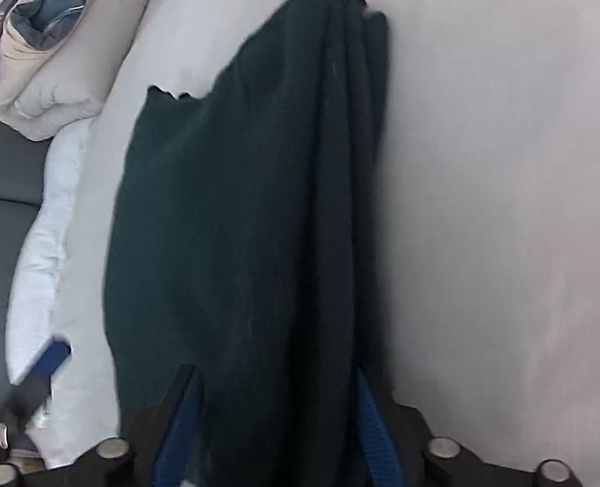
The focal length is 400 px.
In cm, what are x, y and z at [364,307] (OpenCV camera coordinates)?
(2.1, 2.1, 12.8)

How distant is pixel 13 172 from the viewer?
51.62 inches

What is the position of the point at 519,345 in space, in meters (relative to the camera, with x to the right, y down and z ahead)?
(0.057, 0.025, 0.089)

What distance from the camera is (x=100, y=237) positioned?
609 millimetres

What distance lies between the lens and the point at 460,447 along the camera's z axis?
0.240 feet

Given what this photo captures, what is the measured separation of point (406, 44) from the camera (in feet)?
0.478

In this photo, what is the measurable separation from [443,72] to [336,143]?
4.9 centimetres

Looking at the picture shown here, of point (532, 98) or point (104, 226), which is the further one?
point (104, 226)

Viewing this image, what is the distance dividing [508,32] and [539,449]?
127 mm

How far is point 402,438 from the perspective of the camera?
0.265 ft

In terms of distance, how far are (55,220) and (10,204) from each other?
463 mm

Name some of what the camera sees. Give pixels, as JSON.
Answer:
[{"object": "garment", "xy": [246, 209]}]

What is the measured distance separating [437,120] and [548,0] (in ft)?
0.211

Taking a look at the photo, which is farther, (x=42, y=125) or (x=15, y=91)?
(x=42, y=125)

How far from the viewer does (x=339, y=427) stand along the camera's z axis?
108 millimetres

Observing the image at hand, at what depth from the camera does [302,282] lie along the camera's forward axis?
123 mm

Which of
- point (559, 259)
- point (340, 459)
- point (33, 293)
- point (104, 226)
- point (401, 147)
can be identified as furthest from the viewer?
point (33, 293)

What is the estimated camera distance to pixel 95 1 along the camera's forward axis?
98.3 centimetres
